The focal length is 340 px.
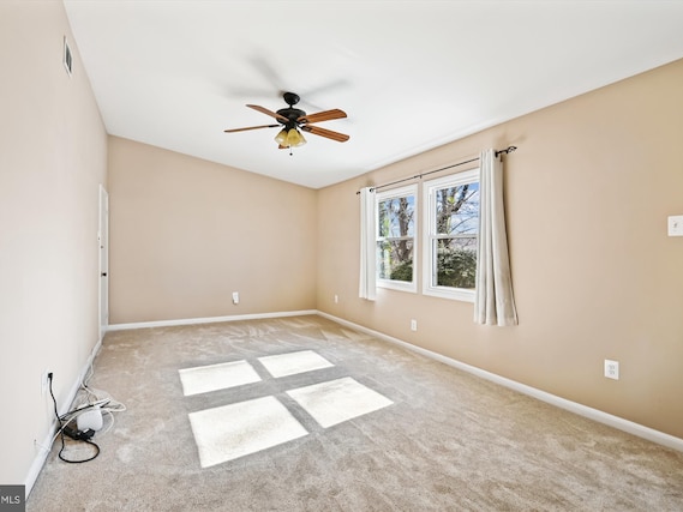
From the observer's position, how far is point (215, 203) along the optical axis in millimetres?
5639

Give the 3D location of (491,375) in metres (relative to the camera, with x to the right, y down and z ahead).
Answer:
(1.39, 1.12, 3.27)

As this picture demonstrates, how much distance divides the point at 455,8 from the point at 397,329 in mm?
3436

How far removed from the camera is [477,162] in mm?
3409

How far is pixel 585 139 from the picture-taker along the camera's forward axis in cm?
262

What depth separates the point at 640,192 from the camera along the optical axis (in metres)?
2.34

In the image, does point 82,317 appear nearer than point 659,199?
No

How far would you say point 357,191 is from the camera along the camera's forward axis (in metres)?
5.36

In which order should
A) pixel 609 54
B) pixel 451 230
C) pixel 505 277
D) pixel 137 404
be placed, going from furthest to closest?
pixel 451 230 > pixel 505 277 > pixel 137 404 > pixel 609 54

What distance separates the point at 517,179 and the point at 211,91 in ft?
9.66

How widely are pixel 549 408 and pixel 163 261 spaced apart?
5.17m

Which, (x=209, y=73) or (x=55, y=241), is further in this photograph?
(x=209, y=73)

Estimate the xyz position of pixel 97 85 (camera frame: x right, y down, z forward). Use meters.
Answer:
(-2.54, -1.78, 3.45)

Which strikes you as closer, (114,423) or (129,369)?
(114,423)

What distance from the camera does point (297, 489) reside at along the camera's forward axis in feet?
5.63

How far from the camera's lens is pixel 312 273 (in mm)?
6579

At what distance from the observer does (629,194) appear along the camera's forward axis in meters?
2.39

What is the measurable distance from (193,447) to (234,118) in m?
3.25

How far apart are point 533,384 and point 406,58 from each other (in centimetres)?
277

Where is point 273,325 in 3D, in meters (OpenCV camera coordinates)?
(-1.12, 1.13, 5.49)

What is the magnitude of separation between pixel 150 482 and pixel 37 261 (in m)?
1.38

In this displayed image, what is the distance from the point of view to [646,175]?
231 cm

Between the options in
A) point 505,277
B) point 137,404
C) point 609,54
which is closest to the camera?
point 609,54
